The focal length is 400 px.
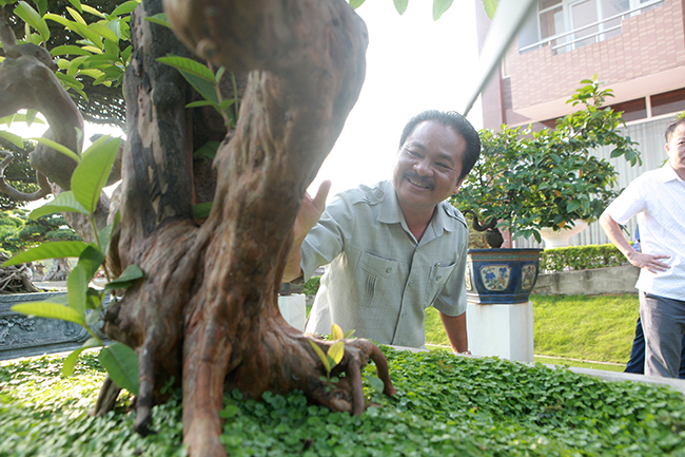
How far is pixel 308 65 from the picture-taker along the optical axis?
57 centimetres

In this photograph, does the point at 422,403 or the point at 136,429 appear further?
the point at 422,403

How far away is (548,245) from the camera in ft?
20.4

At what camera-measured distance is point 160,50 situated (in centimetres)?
96

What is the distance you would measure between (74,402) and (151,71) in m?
0.82

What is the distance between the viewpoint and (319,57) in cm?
58

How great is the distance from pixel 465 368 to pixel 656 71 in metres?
6.70

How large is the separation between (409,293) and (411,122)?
0.89m

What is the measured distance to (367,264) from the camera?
6.61 feet

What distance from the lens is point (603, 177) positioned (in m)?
3.09

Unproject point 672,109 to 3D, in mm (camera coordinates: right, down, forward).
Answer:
(5836, -2103, 6992)

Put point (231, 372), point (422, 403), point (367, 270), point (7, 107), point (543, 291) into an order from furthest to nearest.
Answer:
point (543, 291)
point (367, 270)
point (7, 107)
point (422, 403)
point (231, 372)

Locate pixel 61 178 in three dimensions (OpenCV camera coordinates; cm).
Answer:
(-100, -18, 141)

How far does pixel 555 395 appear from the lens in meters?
1.15

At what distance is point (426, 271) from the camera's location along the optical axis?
207 centimetres

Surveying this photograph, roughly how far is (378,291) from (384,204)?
46 centimetres

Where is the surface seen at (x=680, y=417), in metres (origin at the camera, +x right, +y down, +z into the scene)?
(0.78, 0.44, 0.92)

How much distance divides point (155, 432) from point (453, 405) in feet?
2.42

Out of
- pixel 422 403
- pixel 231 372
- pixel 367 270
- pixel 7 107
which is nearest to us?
pixel 231 372

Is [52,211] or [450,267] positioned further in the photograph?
[450,267]

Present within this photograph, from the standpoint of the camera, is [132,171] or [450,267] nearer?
[132,171]

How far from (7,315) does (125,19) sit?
256 centimetres

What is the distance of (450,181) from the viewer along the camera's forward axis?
6.17 feet
